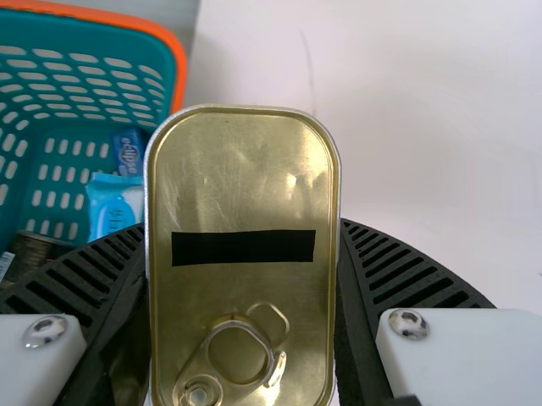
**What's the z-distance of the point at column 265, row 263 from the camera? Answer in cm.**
9.9 centimetres

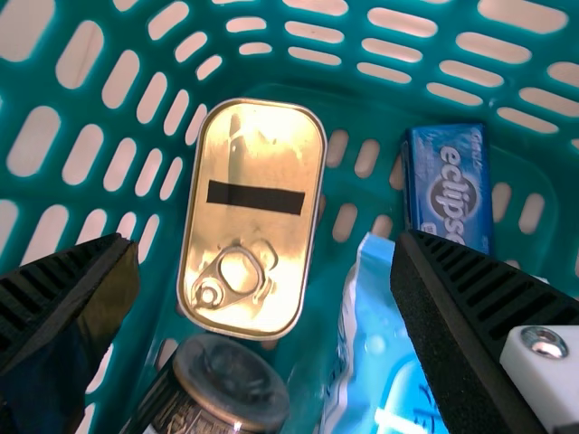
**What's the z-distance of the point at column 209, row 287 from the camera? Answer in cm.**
15.3 centimetres

